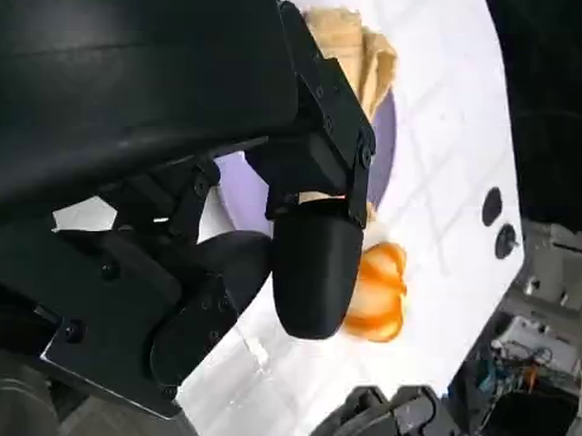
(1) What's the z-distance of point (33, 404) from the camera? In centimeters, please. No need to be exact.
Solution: 46
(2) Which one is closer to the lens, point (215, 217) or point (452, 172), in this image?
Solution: point (215, 217)
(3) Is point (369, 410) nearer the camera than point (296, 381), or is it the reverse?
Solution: point (369, 410)
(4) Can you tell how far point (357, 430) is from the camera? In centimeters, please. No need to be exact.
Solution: 25
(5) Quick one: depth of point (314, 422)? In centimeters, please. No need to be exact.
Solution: 48
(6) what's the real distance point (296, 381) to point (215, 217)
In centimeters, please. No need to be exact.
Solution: 20
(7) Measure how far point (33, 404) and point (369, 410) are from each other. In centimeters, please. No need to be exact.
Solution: 36
